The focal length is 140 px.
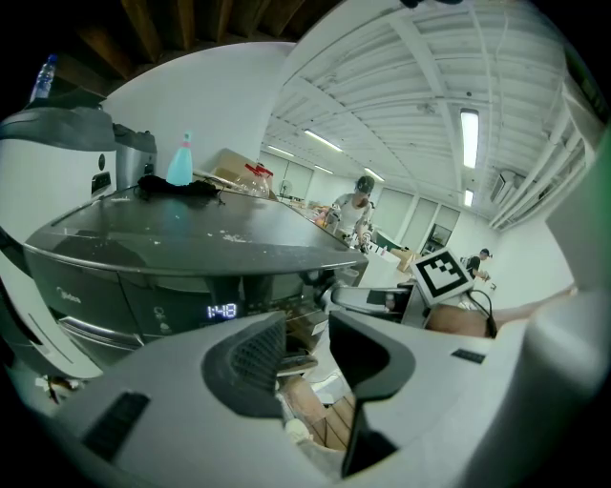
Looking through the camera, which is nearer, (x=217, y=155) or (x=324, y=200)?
(x=217, y=155)

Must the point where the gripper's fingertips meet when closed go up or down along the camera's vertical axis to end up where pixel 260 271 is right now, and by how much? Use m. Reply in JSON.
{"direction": "up", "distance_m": 0.022}

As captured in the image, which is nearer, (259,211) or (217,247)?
(217,247)

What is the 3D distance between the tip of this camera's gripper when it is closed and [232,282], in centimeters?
8.9

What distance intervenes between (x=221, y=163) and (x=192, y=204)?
108.9 centimetres

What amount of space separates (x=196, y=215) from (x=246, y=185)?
691 millimetres

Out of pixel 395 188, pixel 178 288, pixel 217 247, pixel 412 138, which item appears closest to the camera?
pixel 178 288

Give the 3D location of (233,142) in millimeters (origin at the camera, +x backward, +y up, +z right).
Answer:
(-1156, 980, -727)

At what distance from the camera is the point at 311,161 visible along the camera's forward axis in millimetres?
5885

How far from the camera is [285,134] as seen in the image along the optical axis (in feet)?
13.555

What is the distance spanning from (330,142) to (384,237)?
3709 mm

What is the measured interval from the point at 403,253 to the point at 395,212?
2.067m

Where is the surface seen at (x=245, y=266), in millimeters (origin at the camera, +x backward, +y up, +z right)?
(-145, -26, -66)

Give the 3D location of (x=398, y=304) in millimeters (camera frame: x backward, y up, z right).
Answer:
(-158, -80, 116)

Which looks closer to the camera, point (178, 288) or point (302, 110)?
point (178, 288)

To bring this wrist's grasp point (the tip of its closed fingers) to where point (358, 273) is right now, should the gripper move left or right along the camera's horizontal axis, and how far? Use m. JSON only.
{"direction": "right", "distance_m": 0.099}

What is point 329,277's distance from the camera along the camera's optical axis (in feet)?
0.740

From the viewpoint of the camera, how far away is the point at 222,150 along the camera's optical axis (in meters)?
1.117

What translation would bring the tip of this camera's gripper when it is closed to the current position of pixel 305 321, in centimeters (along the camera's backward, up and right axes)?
(-13.0, -9.0, -1.1)

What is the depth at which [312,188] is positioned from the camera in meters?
6.109

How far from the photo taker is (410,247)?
4.779 metres

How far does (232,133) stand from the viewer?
3.619 ft

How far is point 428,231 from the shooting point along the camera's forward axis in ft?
14.305

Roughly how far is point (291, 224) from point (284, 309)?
0.748ft

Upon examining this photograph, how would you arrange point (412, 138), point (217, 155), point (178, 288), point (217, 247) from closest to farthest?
point (178, 288), point (217, 247), point (217, 155), point (412, 138)

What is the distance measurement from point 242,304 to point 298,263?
85mm

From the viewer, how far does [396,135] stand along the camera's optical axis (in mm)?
2208
